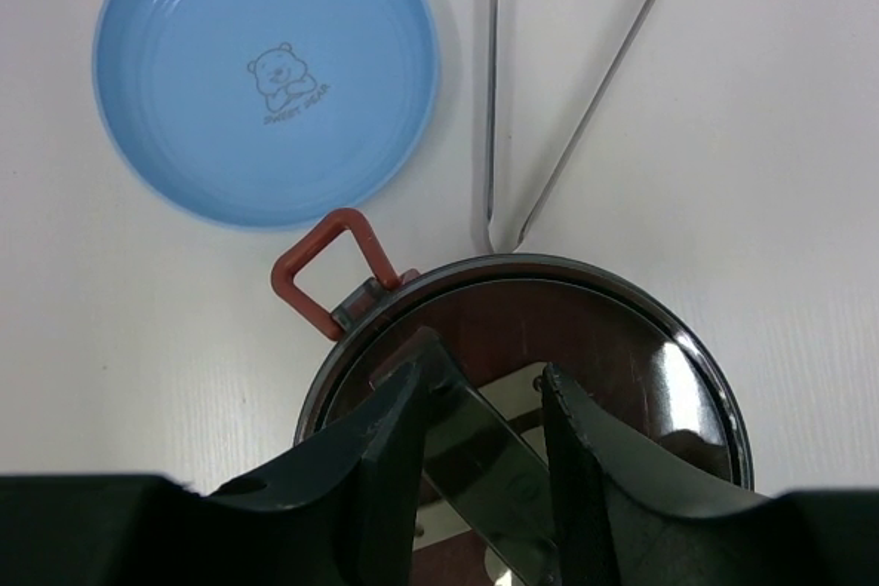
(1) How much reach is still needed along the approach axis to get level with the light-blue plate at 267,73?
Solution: 25.3 centimeters
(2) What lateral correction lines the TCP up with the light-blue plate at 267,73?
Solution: left 13.3 centimeters
